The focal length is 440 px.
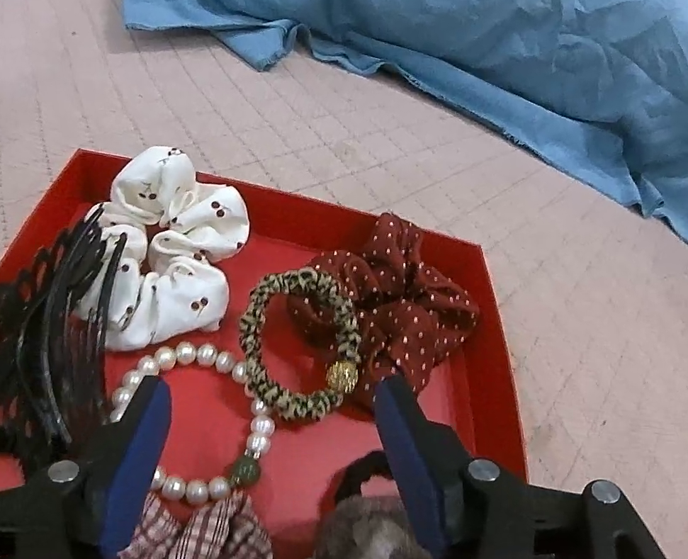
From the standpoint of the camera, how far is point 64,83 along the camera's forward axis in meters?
0.285

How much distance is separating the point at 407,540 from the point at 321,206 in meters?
0.165

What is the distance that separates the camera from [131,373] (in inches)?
6.20

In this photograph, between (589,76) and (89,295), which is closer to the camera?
(89,295)

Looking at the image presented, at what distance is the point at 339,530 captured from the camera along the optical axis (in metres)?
0.123

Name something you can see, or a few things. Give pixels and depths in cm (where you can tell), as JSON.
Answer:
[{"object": "red tray", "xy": [495, 336], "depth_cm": 21.4}, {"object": "white cherry scrunchie", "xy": [173, 258], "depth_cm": 18.6}, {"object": "pearl bracelet", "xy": [201, 488]}, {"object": "dark red dotted scrunchie", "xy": [399, 307], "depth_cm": 20.2}, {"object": "black hair clip", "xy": [45, 336], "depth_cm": 11.9}, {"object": "leopard hair tie", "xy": [300, 343]}]

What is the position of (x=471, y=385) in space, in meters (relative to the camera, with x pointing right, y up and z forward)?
(0.069, -0.056, 0.222)

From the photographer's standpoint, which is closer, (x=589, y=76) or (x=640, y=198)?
(x=589, y=76)

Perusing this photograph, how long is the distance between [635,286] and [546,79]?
10.28 inches

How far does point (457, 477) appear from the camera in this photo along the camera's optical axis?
0.078m

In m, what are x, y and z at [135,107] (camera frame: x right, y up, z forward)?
(-0.157, 0.135, 0.290)

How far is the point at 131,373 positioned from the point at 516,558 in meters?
0.153

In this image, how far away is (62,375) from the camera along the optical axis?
12.1cm

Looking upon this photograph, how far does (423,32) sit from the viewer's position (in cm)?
42.8

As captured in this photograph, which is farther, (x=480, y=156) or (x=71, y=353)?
(x=480, y=156)

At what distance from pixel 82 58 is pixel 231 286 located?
299mm

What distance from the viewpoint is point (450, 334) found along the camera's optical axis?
0.219 metres

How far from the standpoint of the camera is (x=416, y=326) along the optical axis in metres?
0.194
